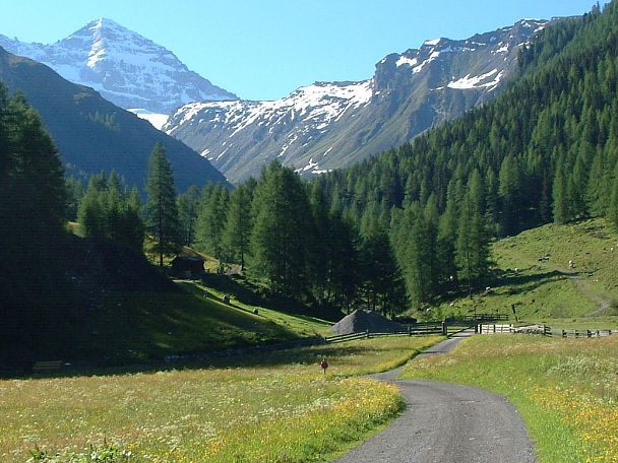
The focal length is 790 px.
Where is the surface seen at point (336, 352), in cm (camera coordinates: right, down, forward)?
(246, 1102, 7296)

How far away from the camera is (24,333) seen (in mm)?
72794

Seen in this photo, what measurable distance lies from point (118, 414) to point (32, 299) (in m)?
44.2

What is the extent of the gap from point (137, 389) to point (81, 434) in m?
18.6

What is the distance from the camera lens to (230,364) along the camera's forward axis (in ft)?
224

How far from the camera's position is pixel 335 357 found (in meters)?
68.3

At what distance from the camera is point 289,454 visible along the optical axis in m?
19.6

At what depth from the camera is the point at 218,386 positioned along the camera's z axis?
45.2 metres

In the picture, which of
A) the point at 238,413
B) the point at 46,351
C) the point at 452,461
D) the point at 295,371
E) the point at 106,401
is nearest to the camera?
the point at 452,461

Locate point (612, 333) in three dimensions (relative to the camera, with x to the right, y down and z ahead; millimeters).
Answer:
(28971, 9694, 77973)

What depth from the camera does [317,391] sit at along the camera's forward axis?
129 ft

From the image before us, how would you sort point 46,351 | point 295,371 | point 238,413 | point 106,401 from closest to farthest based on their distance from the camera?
1. point 238,413
2. point 106,401
3. point 295,371
4. point 46,351

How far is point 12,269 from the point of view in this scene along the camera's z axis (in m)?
72.0

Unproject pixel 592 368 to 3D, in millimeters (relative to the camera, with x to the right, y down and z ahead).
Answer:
(14792, 7121, 42734)

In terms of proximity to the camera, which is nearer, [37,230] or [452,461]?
[452,461]

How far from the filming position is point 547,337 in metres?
77.5

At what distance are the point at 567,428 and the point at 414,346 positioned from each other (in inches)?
2160

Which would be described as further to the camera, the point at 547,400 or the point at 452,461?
the point at 547,400

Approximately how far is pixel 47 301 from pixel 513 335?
4597 cm

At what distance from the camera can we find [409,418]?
29.0 meters

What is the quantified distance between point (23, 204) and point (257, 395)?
44.5 metres

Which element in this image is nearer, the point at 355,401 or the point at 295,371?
the point at 355,401

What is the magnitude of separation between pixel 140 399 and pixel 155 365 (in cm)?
3216
